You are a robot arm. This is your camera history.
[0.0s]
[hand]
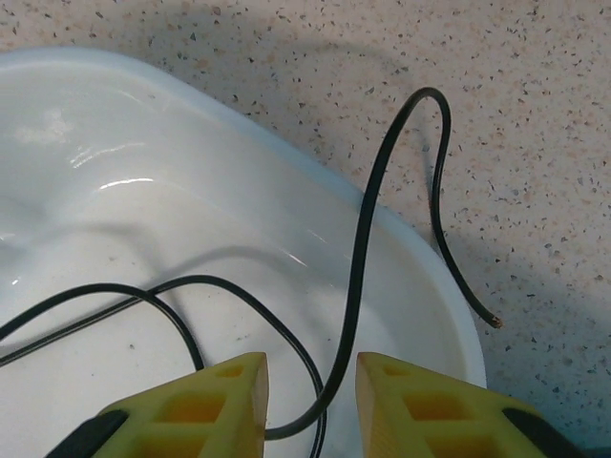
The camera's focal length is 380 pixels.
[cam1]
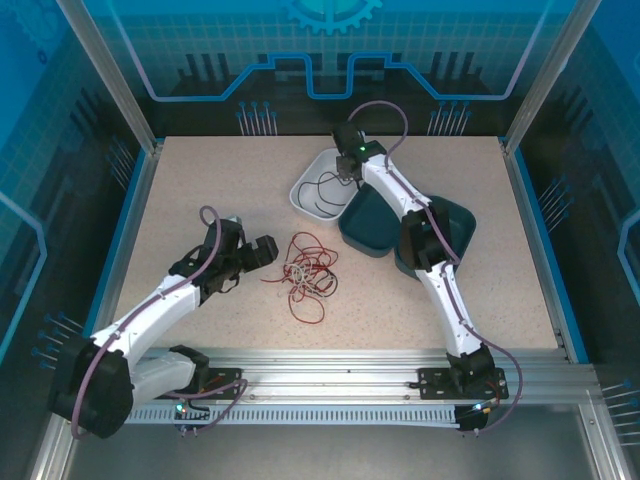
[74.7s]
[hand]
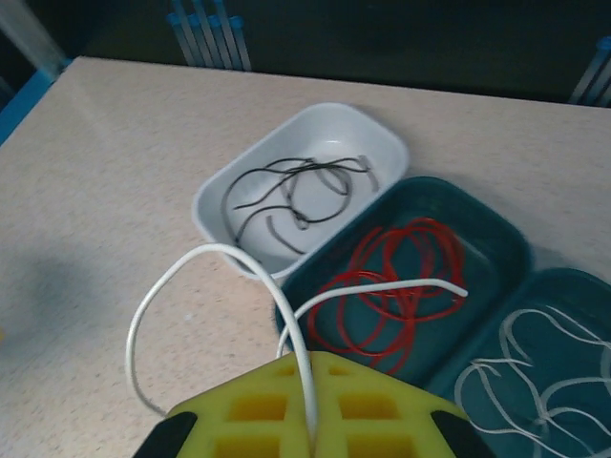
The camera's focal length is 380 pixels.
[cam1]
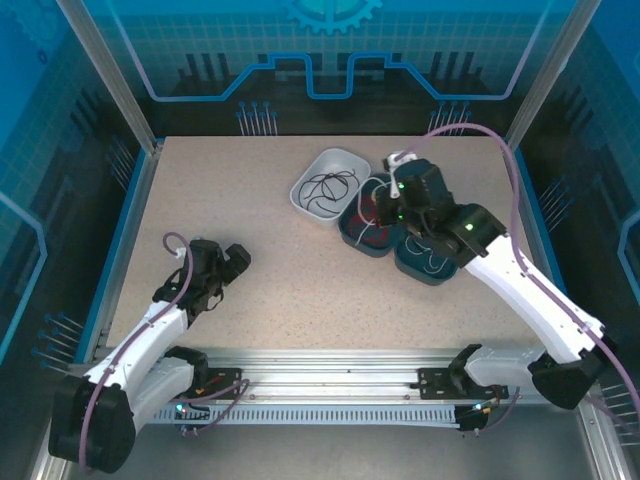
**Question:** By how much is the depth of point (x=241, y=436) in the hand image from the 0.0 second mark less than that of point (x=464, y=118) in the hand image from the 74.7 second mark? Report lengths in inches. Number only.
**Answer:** 18.3

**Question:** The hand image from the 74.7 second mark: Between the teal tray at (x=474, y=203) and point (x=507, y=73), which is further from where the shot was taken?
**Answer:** point (x=507, y=73)

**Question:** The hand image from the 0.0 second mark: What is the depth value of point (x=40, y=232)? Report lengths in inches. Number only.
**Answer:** 5.3

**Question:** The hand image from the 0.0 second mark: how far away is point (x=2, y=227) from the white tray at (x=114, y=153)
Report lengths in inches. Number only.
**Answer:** 1.7

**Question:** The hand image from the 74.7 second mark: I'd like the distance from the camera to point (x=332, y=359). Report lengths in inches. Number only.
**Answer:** 3.3

